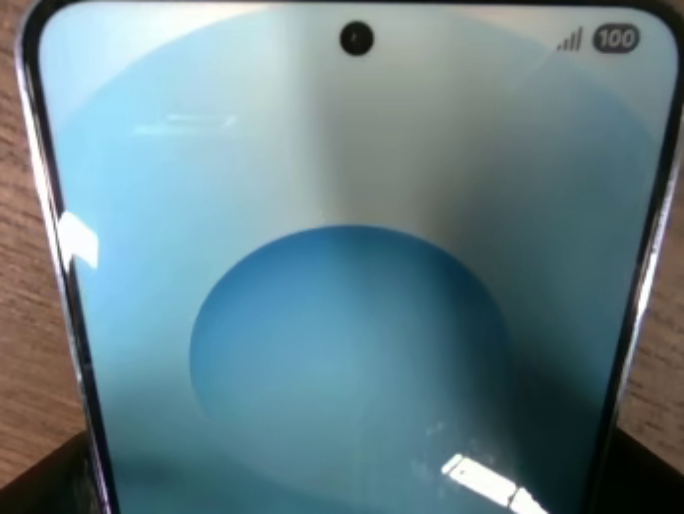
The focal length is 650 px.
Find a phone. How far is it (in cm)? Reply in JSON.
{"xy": [353, 157], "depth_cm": 7.1}
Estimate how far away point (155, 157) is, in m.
0.072
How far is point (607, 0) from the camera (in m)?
0.065
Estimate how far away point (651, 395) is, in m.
0.094
